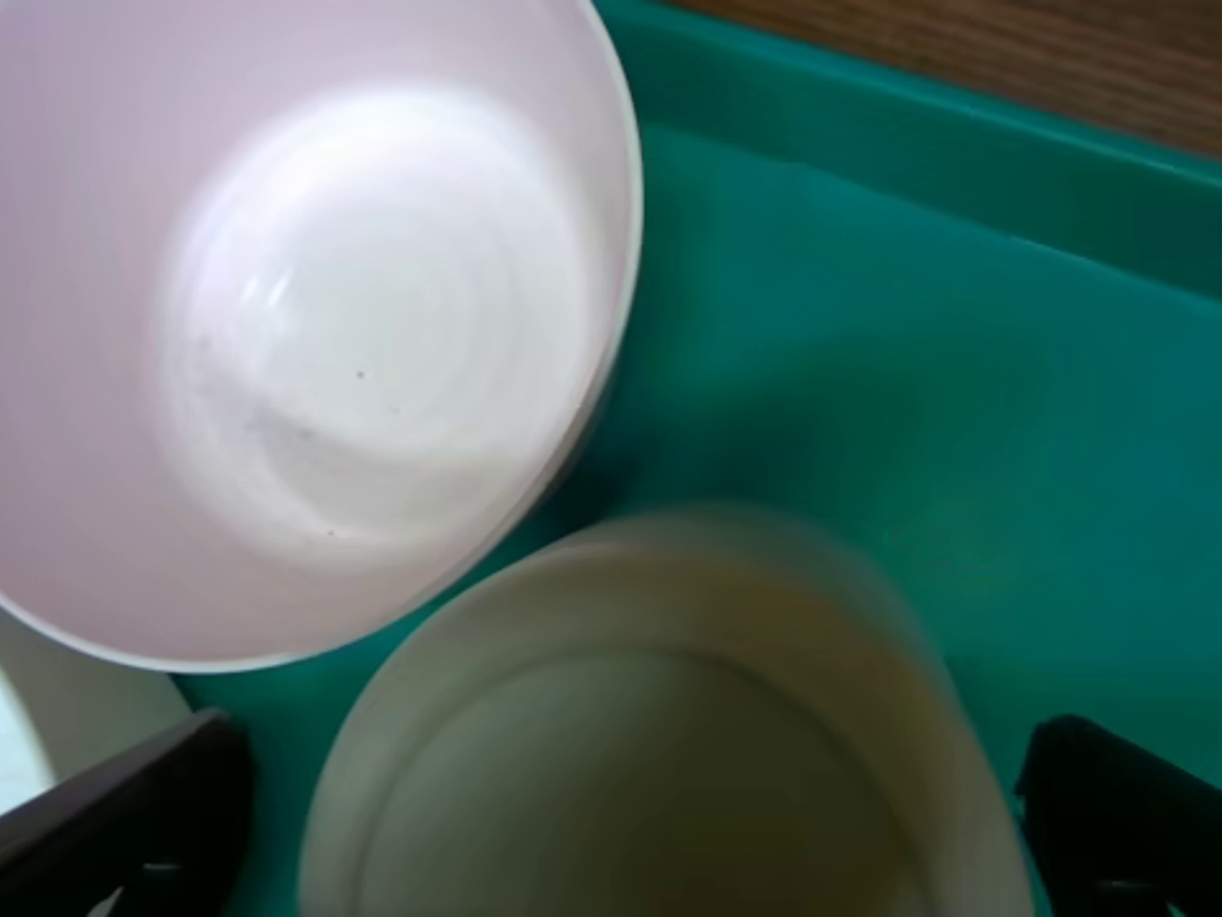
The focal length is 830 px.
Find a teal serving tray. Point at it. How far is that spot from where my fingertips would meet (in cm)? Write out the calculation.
Where the fingertips would meet: at (634, 759), depth ~ 9.5 cm
Teal serving tray: at (1019, 342), depth ~ 14.1 cm
Forward = object depth - fingertip depth = 14.1 - 9.5 = 4.6 cm
Right of the fingertips ~ 6.6 cm
Down from the fingertips ~ -5.4 cm
Straight-line distance = sqrt(forward**2 + right**2 + down**2) = sqrt(4.6**2 + 6.6**2 + (-5.4)**2) = 9.7 cm
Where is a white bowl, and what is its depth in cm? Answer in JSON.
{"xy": [255, 243], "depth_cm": 15.3}
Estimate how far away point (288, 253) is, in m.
0.152
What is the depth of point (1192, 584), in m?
0.132
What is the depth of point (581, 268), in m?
0.142
